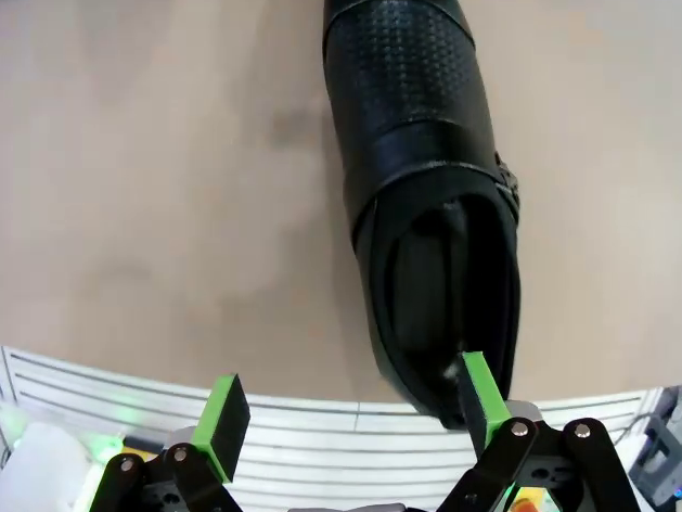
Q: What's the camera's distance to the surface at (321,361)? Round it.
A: 25 cm.
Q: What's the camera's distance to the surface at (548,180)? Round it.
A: 23 cm.
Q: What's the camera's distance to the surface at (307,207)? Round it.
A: 23 cm.
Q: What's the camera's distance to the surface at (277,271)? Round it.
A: 24 cm.
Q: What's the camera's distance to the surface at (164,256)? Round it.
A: 23 cm.
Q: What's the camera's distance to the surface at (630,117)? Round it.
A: 23 cm.
